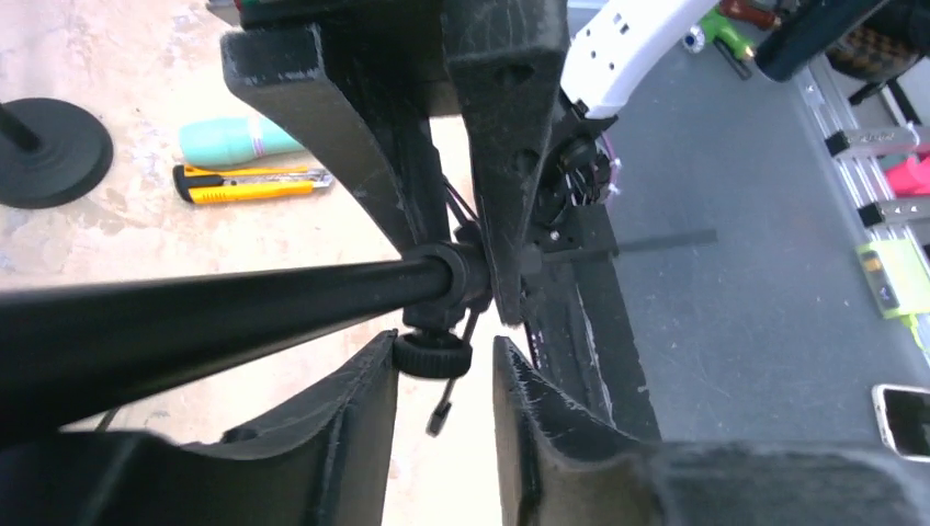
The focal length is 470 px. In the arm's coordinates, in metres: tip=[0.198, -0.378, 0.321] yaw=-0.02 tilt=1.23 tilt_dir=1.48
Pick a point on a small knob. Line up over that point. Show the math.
Small knob: pixel (431, 356)
Going straight down, the gripper lands at: (447, 344)
Error right in the picture ≈ -0.008 m
Error up in the picture ≈ -0.009 m
Picture right, in the arm's axes = (cos(yaw), sin(yaw)) = (cos(-0.02), sin(-0.02)) = (1.000, -0.020)
Picture up, in the arm's axes = (-sin(yaw), cos(yaw)) = (0.020, 1.000)
Move = error right × picture right + error up × picture up = -0.008 × (1.000, -0.020) + (-0.009) × (0.020, 1.000) = (-0.008, -0.009) m
New position = tip + move = (0.198, -0.378) + (-0.008, -0.009) = (0.190, -0.387) m
Length of the move = √((-0.008)² + (-0.009)²) = 0.012 m
Lined up before moving (within 0.02 m)? 0.012 < 0.02, so yes
